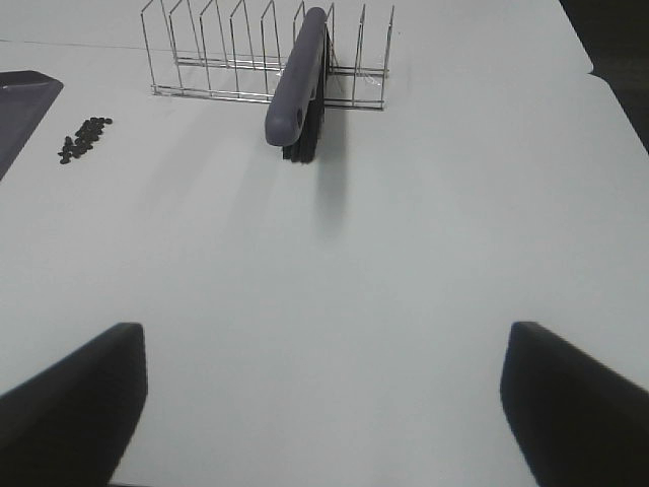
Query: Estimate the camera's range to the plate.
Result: This photo doesn't show any plate.
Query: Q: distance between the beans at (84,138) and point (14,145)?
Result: Estimated: 7.5 cm.
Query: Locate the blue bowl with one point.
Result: I don't see any blue bowl in this image.
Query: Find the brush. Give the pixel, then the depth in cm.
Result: (294,82), 44.9 cm
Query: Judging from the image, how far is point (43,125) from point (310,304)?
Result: About 40.9 cm apart.
